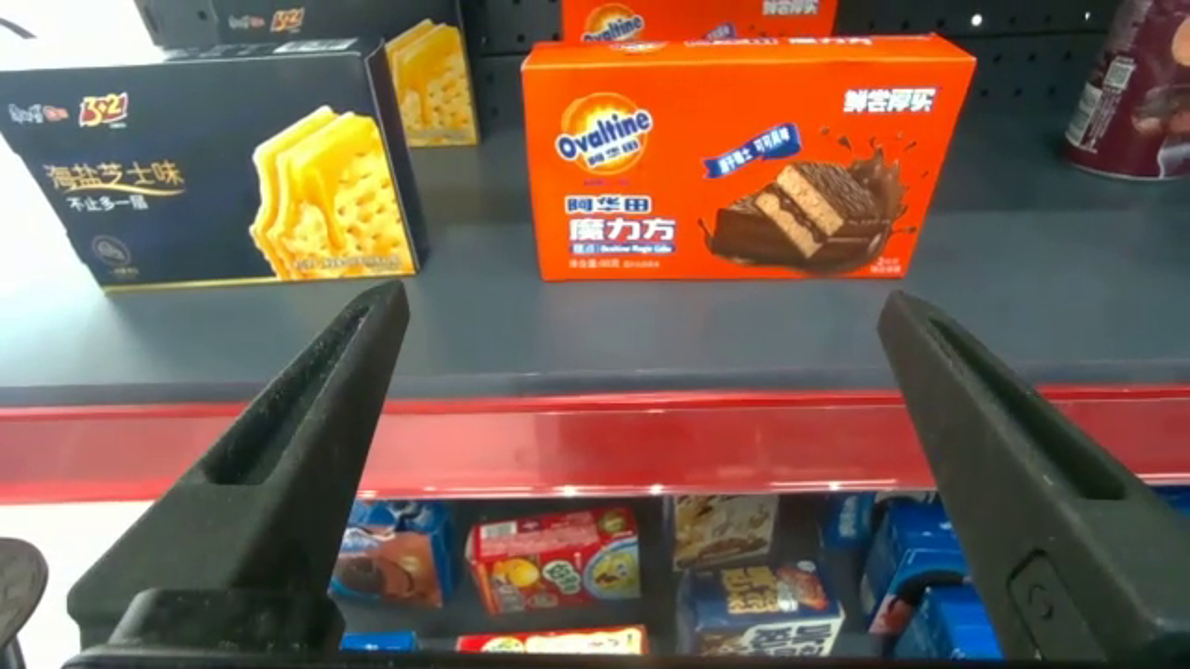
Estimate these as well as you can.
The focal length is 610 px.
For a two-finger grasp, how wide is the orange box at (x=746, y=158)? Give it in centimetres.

10.2

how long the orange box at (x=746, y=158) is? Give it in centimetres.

17.2

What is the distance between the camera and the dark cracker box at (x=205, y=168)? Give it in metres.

0.260

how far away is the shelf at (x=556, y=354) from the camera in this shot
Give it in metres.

0.249

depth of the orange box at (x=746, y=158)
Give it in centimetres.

25.5

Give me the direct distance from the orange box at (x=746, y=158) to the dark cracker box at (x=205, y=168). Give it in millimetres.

232

